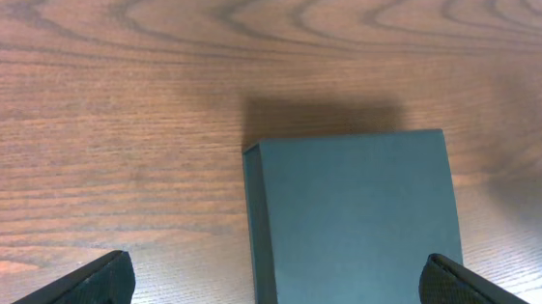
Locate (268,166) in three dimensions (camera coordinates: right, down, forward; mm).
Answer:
(-2, 13, 271)

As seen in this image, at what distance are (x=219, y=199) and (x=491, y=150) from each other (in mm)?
401

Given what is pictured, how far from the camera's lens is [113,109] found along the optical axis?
0.325 m

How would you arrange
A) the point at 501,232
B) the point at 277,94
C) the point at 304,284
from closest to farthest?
the point at 304,284 < the point at 277,94 < the point at 501,232

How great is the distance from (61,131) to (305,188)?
0.245 m

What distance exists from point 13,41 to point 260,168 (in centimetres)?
27.4

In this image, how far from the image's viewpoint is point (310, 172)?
0.921 ft

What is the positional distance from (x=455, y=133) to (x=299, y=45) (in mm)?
254

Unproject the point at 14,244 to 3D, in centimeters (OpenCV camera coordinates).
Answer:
(-23.6, 8.6, 28.8)

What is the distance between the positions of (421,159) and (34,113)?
38.7 cm

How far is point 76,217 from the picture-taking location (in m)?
0.304

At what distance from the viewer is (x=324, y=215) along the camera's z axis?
0.277 meters

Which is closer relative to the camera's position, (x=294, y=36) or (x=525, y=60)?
(x=294, y=36)

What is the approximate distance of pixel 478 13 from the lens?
48.2cm

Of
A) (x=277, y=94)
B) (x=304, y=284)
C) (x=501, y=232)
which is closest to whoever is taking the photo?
(x=304, y=284)

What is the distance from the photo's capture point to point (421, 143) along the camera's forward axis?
320 mm

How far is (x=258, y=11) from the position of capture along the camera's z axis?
1.256 ft

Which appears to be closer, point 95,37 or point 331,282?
point 331,282

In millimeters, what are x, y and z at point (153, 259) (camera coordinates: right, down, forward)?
(-119, 109, 317)

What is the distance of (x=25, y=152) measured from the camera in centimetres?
29.9

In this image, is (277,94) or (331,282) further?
(277,94)

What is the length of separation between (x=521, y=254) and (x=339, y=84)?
367 mm

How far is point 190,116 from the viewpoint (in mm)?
345
